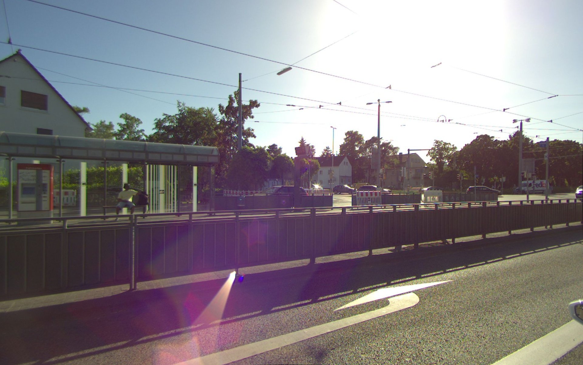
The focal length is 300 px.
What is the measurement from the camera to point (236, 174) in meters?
24.6

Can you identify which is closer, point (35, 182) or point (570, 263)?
point (570, 263)

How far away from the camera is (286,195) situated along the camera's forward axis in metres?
16.0

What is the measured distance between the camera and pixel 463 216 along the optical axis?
7.82 m

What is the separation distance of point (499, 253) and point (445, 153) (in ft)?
269

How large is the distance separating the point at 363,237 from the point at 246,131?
25786 mm

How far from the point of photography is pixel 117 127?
133 feet

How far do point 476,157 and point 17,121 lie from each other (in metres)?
80.6

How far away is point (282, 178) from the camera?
28.1m

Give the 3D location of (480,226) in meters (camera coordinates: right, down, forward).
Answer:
(5.16, 1.11, 8.26)

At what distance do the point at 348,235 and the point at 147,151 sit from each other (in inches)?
349

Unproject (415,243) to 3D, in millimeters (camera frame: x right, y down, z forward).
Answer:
(2774, 1287, 6833)

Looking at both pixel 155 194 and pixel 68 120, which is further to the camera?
pixel 68 120

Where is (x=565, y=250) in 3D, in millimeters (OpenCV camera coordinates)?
(6315, 1473, 6957)

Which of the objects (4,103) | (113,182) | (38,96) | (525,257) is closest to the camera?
(525,257)

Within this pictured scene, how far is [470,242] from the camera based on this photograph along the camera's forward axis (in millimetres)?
7315

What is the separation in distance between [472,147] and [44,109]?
7963 cm

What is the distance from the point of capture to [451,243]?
6.96 meters

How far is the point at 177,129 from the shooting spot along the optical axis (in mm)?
51969

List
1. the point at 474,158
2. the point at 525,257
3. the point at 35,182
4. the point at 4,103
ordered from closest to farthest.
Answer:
the point at 525,257
the point at 35,182
the point at 4,103
the point at 474,158

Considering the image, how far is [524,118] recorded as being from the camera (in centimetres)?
5398

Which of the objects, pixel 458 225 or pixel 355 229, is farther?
pixel 458 225

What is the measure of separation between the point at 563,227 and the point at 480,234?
450 centimetres
